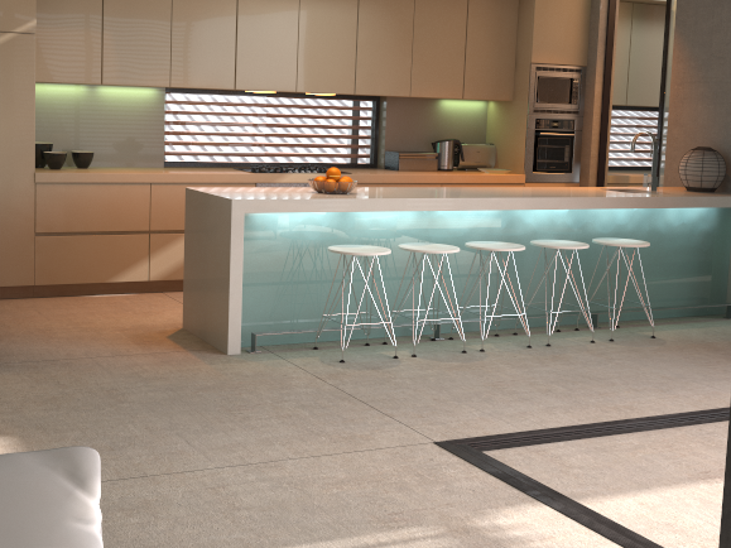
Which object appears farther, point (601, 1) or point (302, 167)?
point (601, 1)

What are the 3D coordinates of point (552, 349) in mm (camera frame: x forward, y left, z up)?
(6972, -1153, -462)

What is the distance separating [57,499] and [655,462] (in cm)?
354

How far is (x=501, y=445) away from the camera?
4.96 m

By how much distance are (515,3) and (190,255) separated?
4.27 m

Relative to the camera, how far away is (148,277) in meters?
8.26

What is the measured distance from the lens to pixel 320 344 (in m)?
6.82

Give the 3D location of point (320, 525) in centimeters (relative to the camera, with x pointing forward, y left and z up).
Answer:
(392, 16, -88)

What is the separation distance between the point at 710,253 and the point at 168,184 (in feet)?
13.2

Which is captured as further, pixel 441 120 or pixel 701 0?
pixel 441 120

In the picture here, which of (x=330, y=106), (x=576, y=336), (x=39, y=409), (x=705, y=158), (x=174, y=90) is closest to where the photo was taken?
(x=39, y=409)

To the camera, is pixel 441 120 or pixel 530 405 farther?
pixel 441 120

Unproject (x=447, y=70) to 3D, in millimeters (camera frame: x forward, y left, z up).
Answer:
(9450, -695, 1733)

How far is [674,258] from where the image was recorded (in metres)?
8.14

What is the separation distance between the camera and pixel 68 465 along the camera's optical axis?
1873 millimetres

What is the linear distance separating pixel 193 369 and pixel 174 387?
15.3 inches

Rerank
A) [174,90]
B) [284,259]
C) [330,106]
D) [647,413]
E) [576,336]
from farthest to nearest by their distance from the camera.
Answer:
[330,106]
[174,90]
[576,336]
[284,259]
[647,413]

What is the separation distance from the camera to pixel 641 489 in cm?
453

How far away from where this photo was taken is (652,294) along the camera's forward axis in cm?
809

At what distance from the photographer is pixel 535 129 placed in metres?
9.72

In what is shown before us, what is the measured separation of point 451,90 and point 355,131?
0.91 metres

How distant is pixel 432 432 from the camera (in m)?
5.09

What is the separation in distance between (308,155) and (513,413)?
4.58 metres
